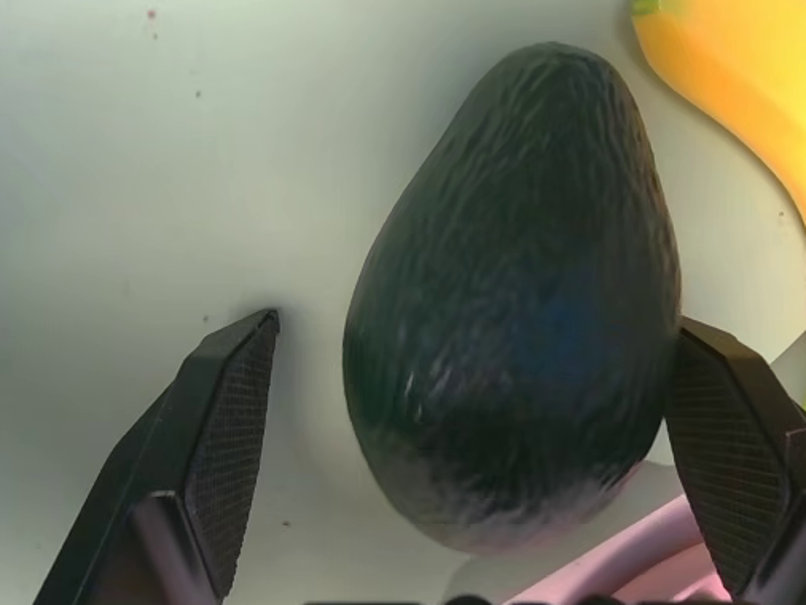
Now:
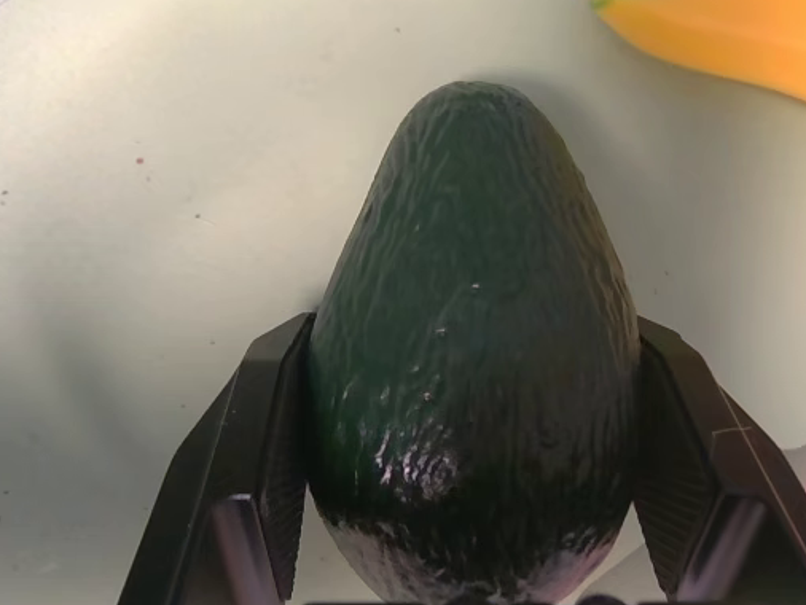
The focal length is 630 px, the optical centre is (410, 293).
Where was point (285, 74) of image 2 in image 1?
out of view
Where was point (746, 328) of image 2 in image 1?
hidden
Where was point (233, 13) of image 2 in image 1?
out of view
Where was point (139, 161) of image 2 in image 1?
[150, 14]
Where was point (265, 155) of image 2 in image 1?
[287, 53]
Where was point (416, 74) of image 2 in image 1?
[456, 20]
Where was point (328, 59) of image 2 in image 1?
out of view
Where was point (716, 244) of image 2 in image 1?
hidden
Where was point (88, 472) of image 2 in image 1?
out of view
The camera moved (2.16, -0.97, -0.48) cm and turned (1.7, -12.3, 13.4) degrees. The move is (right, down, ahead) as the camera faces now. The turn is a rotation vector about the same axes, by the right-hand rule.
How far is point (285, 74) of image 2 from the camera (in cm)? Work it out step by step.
Same point in image 1: out of view, so can't triangulate
Depth: about 12.0 cm
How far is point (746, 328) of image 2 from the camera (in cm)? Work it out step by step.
Same point in image 1: hidden, so can't triangulate
Depth: about 15.7 cm
